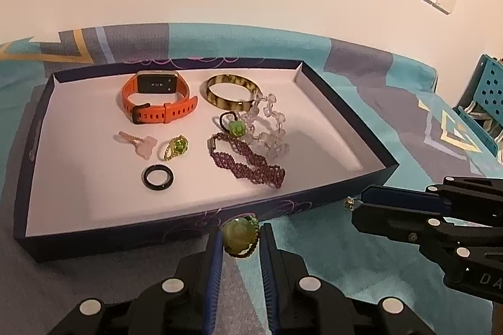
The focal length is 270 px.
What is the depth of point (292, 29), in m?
0.374
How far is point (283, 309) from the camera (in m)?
0.072
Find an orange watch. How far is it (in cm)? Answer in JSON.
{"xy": [158, 96], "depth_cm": 26.2}
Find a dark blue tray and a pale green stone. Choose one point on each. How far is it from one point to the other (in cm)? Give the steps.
Dark blue tray: at (121, 239), depth ≈ 14.2 cm
Pale green stone: at (240, 235), depth ≈ 12.6 cm
Difference across the image ≈ 6.8 cm
Depth difference = 14.2 − 12.6 = 1.6 cm
Distance = √(difference across the image² + depth difference²) = √(6.8² + 1.6²) = 7.0 cm
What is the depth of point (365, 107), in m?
0.333
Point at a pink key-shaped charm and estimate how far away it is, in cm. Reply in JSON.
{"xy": [141, 143], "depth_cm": 21.2}
